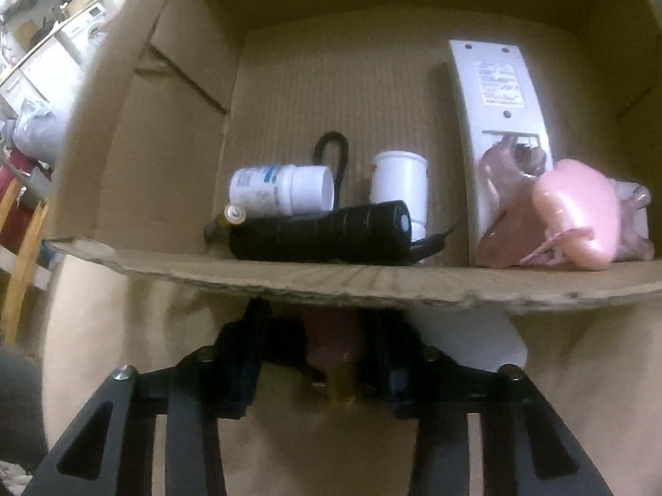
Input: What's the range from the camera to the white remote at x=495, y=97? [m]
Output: The white remote at x=495, y=97 sits about 0.115 meters away.
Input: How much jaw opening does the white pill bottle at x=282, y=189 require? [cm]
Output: My estimate is 2.5 centimeters.
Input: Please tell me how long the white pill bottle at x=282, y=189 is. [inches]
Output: 2.0 inches end to end.
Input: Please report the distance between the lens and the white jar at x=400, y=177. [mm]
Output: That's 119 millimeters.
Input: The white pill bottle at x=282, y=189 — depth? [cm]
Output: Somewhere near 13.1 centimeters.
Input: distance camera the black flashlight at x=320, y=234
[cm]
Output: Its depth is about 11.5 centimeters.
